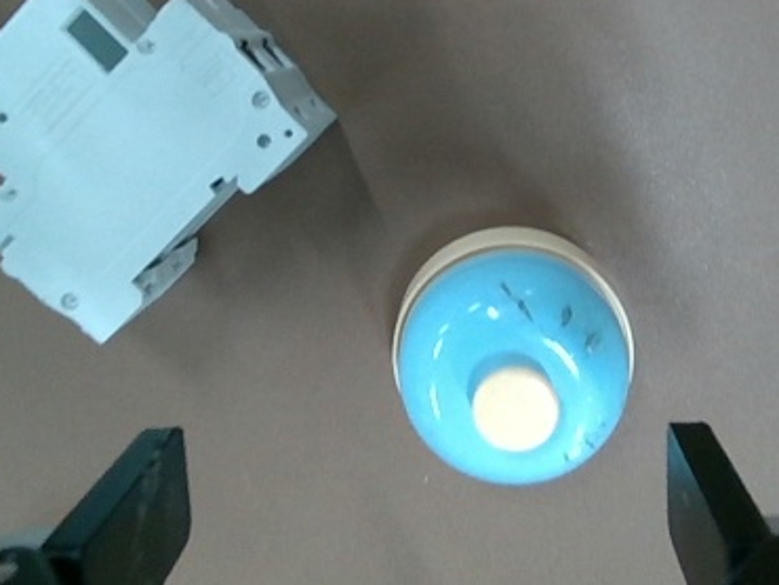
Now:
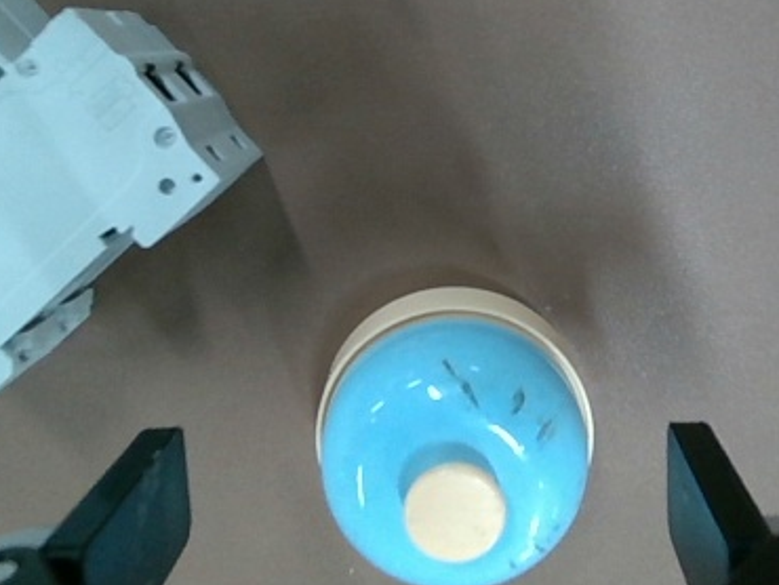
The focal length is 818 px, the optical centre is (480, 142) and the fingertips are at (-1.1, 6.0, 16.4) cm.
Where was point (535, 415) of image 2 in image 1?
[582, 327]
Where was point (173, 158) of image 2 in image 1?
[268, 117]
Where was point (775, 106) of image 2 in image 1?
out of view
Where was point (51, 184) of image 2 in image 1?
[169, 142]
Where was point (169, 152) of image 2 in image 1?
[265, 112]
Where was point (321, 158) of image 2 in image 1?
[386, 119]
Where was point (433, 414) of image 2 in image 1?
[493, 329]
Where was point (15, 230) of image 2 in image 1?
[141, 182]
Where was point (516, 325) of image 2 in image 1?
[563, 256]
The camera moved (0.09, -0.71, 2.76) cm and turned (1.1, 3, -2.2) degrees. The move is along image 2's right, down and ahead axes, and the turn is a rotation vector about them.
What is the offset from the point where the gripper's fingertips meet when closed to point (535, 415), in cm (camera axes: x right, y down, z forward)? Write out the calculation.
In image 1: (582, 327)
Lens distortion: small
Corrected for the turn = (582, 327) rotated by (-1.1, -3, 2.2) degrees = (532, 346)
Parallax in y = 346 - 415 = -69 px
Pixels from centre = 346 - 142 = 204 px
Depth = (focal length × move down - pixels from centre × move ahead) / parallax = (818 × (-0.71) - 204 × 2.76) / (-69) = (-580.78 - 563.04) / (-69) = -1143.82 / (-69) = 16.6 cm
Right of the camera = (x - centre x) × depth / focal length = (535 - 480) × 16.6 / 818 = 1.1 cm
Down from the camera = (y - centre y) × depth / focal length = (415 - 142) × 16.6 / 818 = 5.5 cm
Offset = (right, down, depth) - fingertips = (1.1, 5.5, 16.6) - (-1.1, 6.0, 16.4) = (2.2, -0.5, 0.2) cm
Between the fingers? maybe
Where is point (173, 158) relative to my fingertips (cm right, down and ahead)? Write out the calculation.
In image 1: (268, 117)
Lens distortion: small
Corrected for the turn = (268, 117) rotated by (-1.1, -3, 2.2) degrees = (223, 123)
Parallax in x = 223 - 173 = 50 px
Pixels from centre = 223 - 480 = -257 px
Depth = (focal length × move right - pixels from centre × move ahead) / parallax = (818 × 0.09 - (-257) × 2.76) / 50 = (73.62 - (-709.32)) / 50 = 782.94 / 50 = 15.7 cm
Right of the camera = (x - centre x) × depth / focal length = (173 - 480) × 15.7 / 818 = -5.9 cm
Down from the camera = (y - centre y) × depth / focal length = (158 - 142) × 15.7 / 818 = 0.3 cm
Offset = (right, down, depth) - fingertips = (-5.9, 0.3, 15.7) - (-1.1, 6.0, 16.4) = (-4.8, -5.7, -0.7) cm
Between the fingers? no
